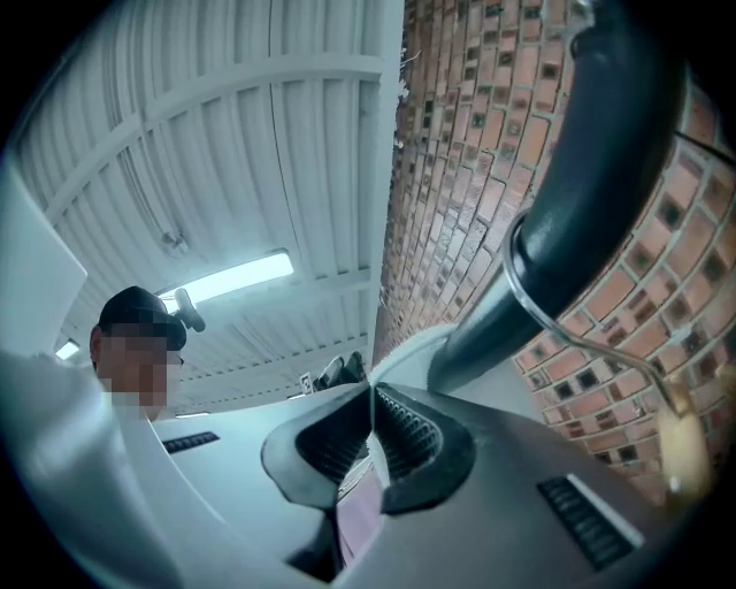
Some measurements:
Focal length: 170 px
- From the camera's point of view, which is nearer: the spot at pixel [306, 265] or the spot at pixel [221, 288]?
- The spot at pixel [221, 288]
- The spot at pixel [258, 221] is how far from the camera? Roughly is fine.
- Approximately 110cm
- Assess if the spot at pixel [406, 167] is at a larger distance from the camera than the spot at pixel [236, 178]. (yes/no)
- No
